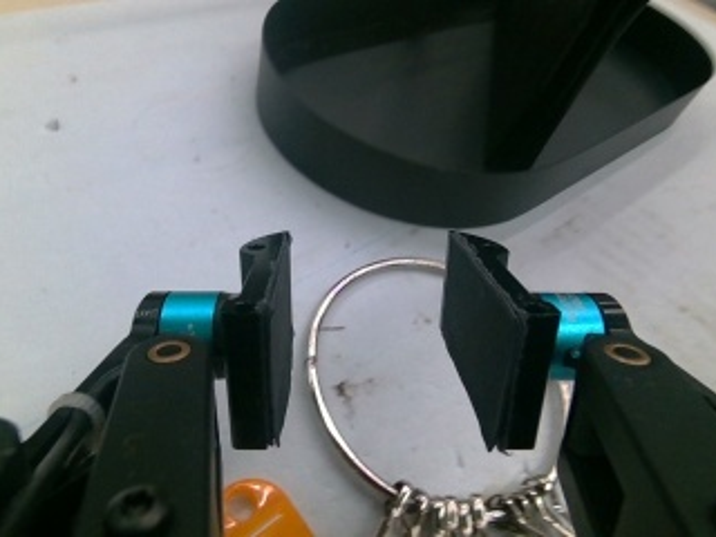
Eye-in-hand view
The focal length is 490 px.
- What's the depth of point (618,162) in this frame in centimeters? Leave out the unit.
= 26
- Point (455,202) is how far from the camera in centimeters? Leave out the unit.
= 19
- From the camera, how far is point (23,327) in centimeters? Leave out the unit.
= 13
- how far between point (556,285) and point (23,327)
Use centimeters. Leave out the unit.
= 18
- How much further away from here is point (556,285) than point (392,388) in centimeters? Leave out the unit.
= 4
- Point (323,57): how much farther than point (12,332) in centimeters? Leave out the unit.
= 13
